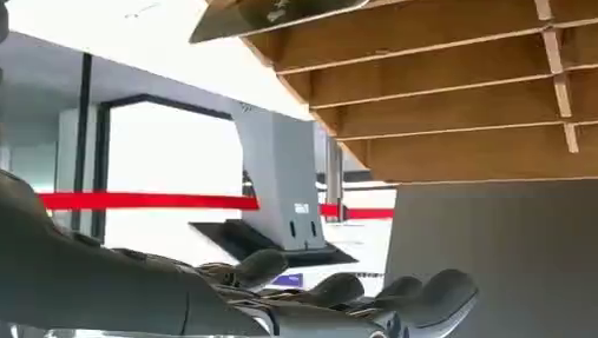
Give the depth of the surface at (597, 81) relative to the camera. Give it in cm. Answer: 17.8 centimetres
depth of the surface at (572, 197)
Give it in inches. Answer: 11.2 inches
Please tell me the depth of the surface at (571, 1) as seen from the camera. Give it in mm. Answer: 142 millimetres
